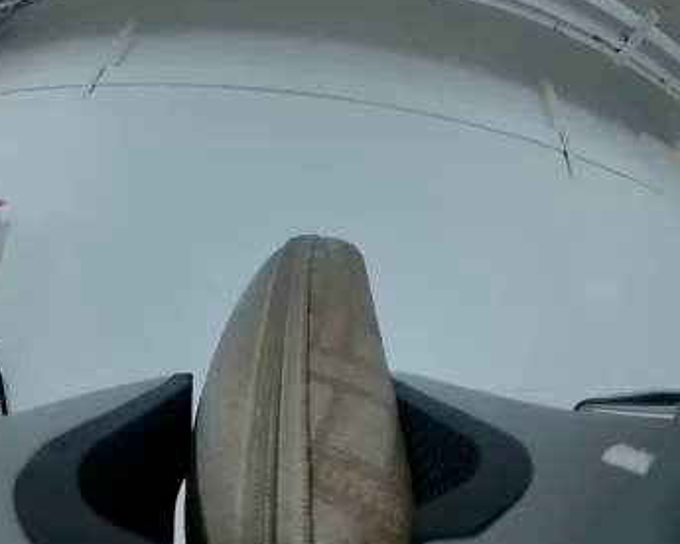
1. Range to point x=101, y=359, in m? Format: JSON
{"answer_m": 0.777}
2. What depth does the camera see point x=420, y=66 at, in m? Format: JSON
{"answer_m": 1.362}
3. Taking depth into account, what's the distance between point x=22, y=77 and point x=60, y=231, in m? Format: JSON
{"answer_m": 1.357}
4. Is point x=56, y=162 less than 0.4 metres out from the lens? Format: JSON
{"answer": false}
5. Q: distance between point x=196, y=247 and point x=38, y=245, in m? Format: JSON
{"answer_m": 0.708}
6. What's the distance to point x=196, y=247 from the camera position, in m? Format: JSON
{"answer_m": 0.925}
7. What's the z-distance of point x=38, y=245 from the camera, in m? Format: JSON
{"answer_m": 0.804}
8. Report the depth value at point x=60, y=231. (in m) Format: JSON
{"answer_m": 0.837}
